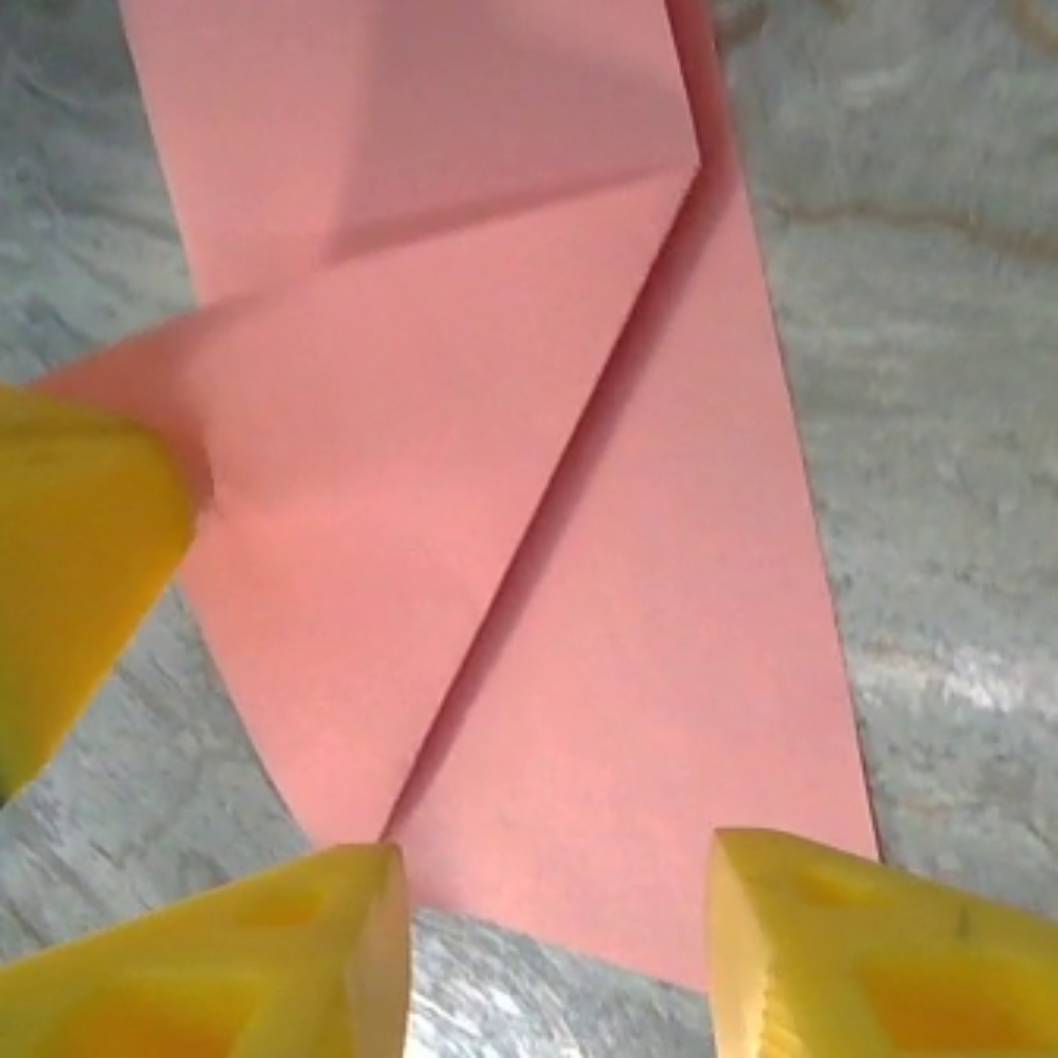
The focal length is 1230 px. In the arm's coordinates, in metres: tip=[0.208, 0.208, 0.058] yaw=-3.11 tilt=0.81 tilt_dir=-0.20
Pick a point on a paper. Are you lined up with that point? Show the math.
Paper: pixel (511, 587)
Going straight down, the gripper lands at: (875, 690)
Error right in the image ≈ -0.051 m
Error up in the image ≈ -0.003 m
Image right, in the arm's axes = (cos(yaw), sin(yaw)) = (cos(-3.11), sin(-3.11)) = (-1.000, -0.032)
Image up, in the arm's axes = (-sin(yaw), cos(yaw)) = (0.032, -1.000)
Move = error right * image right + error up * image up = -0.051 * (-1.000, -0.032) + (-0.003) * (0.032, -1.000) = (0.051, 0.005) m
Target = tip + move = (0.208, 0.208) + (0.051, 0.005) = (0.259, 0.213) m
Distance to move = sqrt(0.051^2 + 0.005^2) = 0.051 m
Lined up (within 0.02 m)? 0.051 >= 0.02, so no
